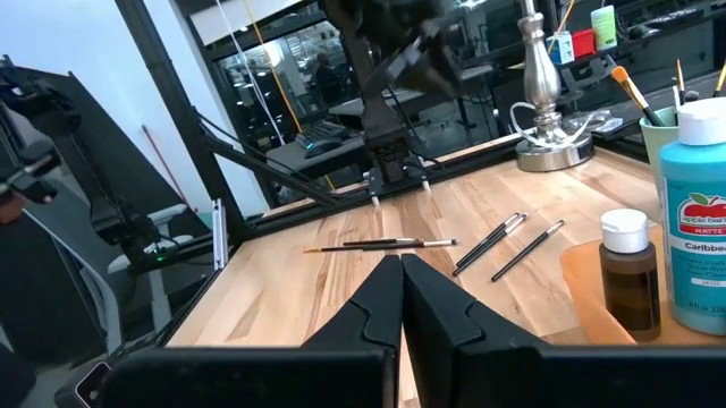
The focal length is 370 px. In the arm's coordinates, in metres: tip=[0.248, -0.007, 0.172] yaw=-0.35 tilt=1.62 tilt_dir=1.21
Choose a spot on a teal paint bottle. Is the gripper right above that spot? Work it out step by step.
Teal paint bottle: pixel (693, 221)
Where the gripper would land: below the picture
Gap right in the picture: about 0.176 m
Gap up in the picture: about 0.122 m
Picture right, in the arm's axes = (cos(yaw), sin(yaw)) = (cos(-0.35), sin(-0.35)) = (0.939, -0.343)
Picture up, in the arm's axes = (-sin(yaw), cos(yaw)) = (0.343, 0.939)
Move = gap right * picture right + gap up * picture up = 0.176 * (0.939, -0.343) + 0.122 * (0.343, 0.939) = (0.207, 0.054) m
Target = tip + move = (0.248, -0.007) + (0.207, 0.054) = (0.455, 0.047) m
Distance to move = sqrt(0.207^2 + 0.054^2) = 0.214 m
Lined up (within 0.02 m)? 0.214 >= 0.02, so no
